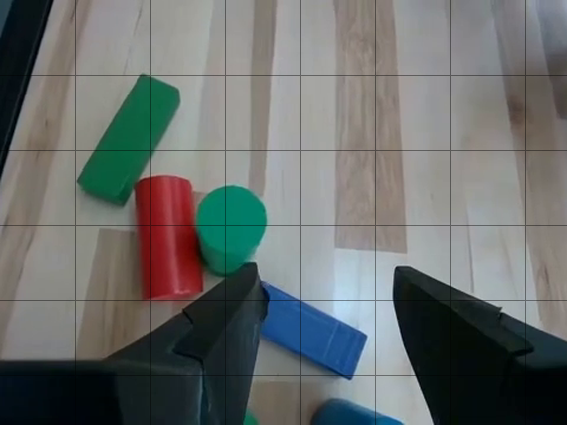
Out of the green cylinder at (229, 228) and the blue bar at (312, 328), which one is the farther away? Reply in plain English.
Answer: The blue bar is farther.
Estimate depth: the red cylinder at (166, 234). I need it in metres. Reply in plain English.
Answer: The camera is 0.186 metres from the red cylinder at (166, 234).
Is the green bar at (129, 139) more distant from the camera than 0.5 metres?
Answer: Nope.
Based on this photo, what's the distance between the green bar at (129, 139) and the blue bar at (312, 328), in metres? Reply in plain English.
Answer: About 0.140 metres apart.
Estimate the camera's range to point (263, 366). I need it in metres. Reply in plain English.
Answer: It's 0.199 metres away.
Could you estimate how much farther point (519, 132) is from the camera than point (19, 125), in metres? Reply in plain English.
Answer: Point (519, 132) is farther by 0.056 metres.
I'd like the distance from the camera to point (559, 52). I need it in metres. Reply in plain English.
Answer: That's 0.307 metres.
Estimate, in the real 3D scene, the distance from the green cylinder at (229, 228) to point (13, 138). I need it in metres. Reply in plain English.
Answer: roughly 0.147 metres
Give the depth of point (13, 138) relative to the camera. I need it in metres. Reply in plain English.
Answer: Its depth is about 0.215 metres.
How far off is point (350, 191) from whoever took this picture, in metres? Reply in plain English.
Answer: About 0.238 metres from the camera.
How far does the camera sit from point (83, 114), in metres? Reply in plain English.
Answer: Approximately 0.226 metres.
